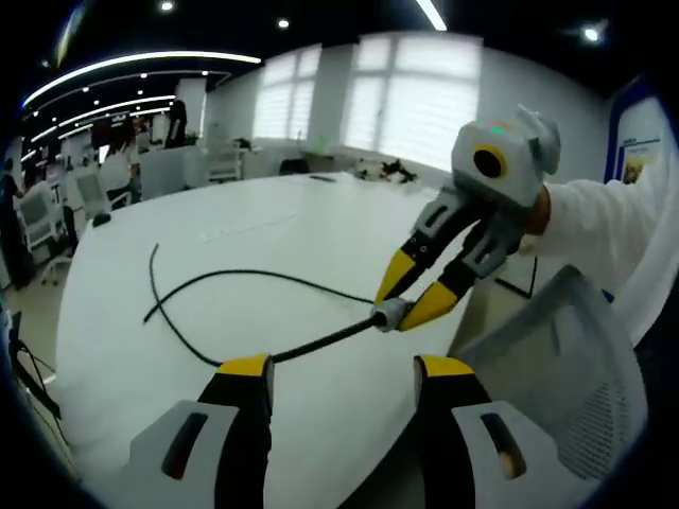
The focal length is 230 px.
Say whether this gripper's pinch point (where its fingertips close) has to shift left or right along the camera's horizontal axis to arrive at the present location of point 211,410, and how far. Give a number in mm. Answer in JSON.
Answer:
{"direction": "left", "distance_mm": 45}

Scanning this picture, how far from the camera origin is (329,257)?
1.773 feet

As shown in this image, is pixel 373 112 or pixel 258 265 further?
pixel 373 112

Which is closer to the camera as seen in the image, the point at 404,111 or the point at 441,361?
the point at 441,361

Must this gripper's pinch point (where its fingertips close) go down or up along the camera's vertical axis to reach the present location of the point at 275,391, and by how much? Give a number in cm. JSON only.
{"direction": "down", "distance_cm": 10.9}

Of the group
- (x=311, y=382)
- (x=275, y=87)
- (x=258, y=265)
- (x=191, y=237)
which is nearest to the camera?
(x=311, y=382)

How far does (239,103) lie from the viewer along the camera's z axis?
338.7cm

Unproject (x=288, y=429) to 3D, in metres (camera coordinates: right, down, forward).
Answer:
(-0.061, 0.195, 0.192)

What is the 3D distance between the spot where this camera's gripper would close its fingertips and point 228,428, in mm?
80

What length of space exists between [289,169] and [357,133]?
129.1 centimetres

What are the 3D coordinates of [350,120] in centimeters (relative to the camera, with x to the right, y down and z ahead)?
(9.8, -165.7, 237.0)

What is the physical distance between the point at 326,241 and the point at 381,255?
15.4cm

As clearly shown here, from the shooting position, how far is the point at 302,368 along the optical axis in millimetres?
274

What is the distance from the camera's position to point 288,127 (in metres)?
2.943

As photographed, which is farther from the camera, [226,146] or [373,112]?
[226,146]

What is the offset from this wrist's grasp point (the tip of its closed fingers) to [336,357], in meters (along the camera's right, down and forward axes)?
(-0.012, 0.085, 0.182)

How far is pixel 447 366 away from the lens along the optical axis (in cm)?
8.8

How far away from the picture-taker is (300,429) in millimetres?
196

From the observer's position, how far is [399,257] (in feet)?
0.592

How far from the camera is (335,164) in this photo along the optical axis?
2.642 m

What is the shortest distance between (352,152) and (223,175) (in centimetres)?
173.7

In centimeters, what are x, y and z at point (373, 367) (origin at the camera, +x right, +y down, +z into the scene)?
(4.5, 15.7, 29.1)

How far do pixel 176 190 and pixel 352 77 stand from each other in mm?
2372

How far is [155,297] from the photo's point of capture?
0.308 meters

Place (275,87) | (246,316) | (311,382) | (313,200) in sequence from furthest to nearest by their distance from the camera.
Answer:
(275,87) > (313,200) > (246,316) > (311,382)

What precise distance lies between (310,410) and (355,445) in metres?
0.070

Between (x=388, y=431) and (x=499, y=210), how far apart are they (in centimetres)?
26.3
